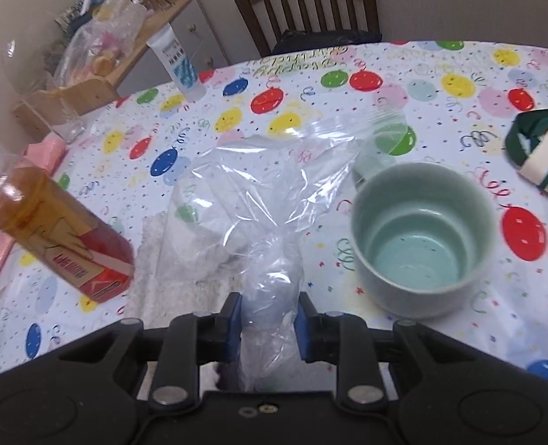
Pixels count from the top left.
Estimate, in the real 3D scene, the distance from pixel <239, 1> to pixel <524, 257>. 1066mm
Estimate, in the real 3D scene, the distance from pixel <234, 198> to pixel <286, 28>. 1072mm
Estimate, in the real 3D scene, the distance from pixel <481, 156> to pixel <496, 194>. 46mm
What's the distance from my viewpoint to pixel <12, 157>? 202mm
Which has the lower depth value, pixel <234, 198> or pixel <239, 1>? pixel <234, 198>
